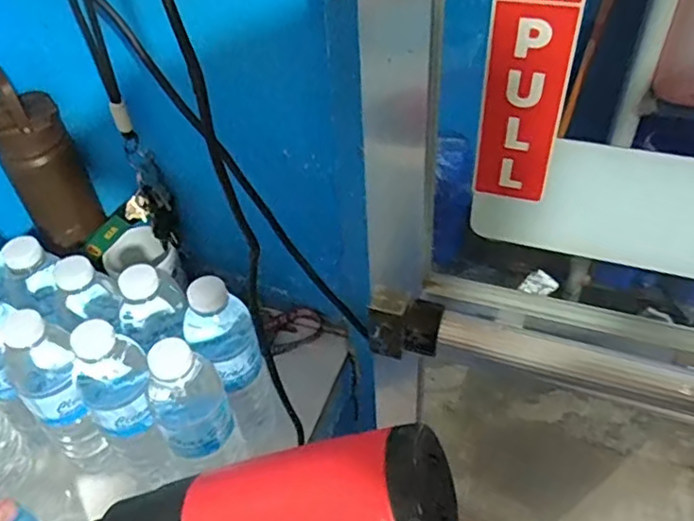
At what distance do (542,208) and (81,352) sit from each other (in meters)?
0.359

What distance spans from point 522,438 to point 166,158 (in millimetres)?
1198

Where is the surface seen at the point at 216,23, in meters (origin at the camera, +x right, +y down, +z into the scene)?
(-0.106, -0.193, 0.495)

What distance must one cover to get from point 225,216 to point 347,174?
0.674ft

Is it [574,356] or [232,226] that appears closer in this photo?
[574,356]

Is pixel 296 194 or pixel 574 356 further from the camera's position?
pixel 296 194

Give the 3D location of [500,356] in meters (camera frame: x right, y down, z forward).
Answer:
(0.118, 0.074, 0.473)

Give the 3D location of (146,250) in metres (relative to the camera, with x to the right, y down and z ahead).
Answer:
(-0.240, -0.012, 0.727)

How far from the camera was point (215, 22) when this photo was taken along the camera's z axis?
49.5 cm

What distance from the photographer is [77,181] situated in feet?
2.258

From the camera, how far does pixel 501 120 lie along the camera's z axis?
406 millimetres

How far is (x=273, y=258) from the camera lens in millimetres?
695

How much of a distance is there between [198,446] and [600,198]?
0.356 metres

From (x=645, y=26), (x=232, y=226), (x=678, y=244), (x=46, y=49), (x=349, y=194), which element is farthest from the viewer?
(x=645, y=26)

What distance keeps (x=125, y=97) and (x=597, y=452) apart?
4.431ft

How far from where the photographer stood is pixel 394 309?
0.556 meters

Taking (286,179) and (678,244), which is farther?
(286,179)

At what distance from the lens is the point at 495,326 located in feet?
1.586

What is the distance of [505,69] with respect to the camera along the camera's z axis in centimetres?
38.2

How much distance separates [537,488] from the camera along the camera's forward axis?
152.6 centimetres

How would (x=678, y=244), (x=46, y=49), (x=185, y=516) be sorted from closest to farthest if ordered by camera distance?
1. (x=185, y=516)
2. (x=678, y=244)
3. (x=46, y=49)

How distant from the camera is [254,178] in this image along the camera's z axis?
610 mm

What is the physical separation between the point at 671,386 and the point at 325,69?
34.0 cm
